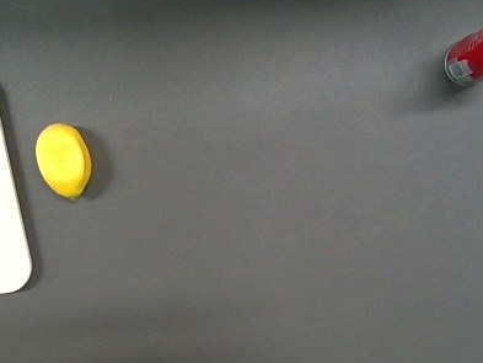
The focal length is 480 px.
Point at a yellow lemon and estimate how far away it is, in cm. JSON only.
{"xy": [62, 151], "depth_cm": 52.8}
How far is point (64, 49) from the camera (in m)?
0.547
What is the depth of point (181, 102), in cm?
55.9
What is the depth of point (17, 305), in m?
0.600
